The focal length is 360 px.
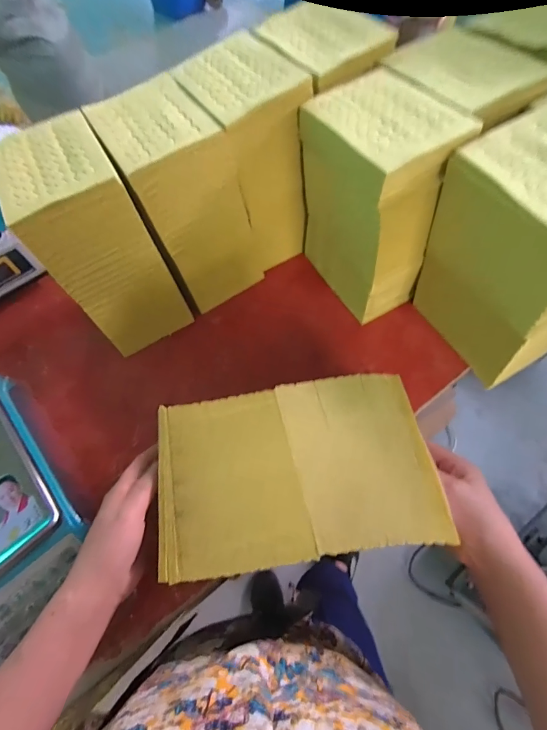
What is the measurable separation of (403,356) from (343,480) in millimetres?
236

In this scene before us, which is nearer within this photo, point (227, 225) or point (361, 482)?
point (361, 482)

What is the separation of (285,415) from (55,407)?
33.1 centimetres

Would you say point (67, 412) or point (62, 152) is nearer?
point (62, 152)

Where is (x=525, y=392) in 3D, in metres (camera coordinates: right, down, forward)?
(0.905, 0.100, 1.286)

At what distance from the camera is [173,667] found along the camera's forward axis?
0.306m

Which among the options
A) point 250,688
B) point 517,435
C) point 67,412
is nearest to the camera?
point 250,688

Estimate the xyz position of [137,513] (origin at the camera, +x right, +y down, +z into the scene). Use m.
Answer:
(-0.126, 0.137, 0.331)

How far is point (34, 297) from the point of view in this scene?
59.0 cm

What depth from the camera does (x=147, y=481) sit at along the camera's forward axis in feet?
1.162

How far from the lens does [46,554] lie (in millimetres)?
353

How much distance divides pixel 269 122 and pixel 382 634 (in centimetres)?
133.6

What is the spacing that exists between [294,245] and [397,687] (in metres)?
1.265

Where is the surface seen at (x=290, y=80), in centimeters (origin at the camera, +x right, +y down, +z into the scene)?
(2.0, -33.2, 41.8)

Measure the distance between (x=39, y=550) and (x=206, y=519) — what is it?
0.564ft

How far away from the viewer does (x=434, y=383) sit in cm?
48.0

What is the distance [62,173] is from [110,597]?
0.419 m

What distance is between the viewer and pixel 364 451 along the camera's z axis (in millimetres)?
337

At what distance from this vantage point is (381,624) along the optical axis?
1.102 metres

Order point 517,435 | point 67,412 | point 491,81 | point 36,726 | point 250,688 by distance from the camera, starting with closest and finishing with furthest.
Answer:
point 250,688, point 36,726, point 491,81, point 67,412, point 517,435

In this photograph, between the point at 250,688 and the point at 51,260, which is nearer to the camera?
the point at 250,688

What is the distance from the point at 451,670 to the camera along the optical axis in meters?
1.001

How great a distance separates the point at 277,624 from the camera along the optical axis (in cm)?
41.6
